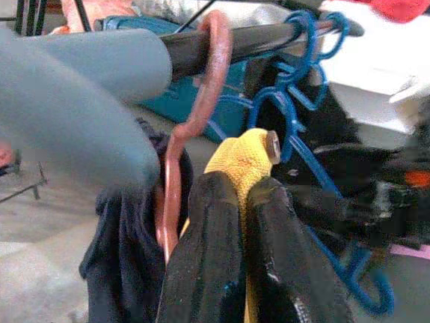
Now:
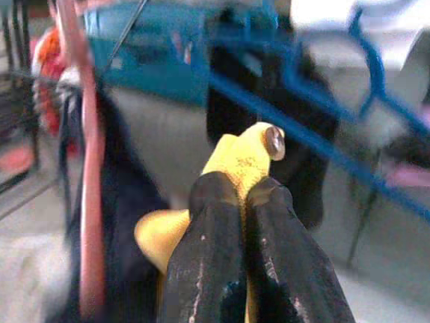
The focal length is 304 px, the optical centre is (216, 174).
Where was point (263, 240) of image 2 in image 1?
on the gripper
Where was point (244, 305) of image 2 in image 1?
on the gripper
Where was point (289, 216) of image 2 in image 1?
on the gripper
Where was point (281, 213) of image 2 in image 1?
on the gripper
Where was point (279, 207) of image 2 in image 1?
on the gripper
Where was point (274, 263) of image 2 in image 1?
on the gripper
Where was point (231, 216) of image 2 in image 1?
on the gripper
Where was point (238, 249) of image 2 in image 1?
on the gripper
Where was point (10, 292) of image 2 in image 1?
out of view
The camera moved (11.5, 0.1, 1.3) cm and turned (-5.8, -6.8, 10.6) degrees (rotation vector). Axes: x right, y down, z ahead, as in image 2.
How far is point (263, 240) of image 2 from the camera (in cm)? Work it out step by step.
Same point in image 1: it moves with the camera, so can't triangulate
Depth ~ 6.6 cm
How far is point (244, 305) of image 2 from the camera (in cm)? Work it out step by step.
Same point in image 1: it moves with the camera, so can't triangulate
Depth ~ 6.2 cm
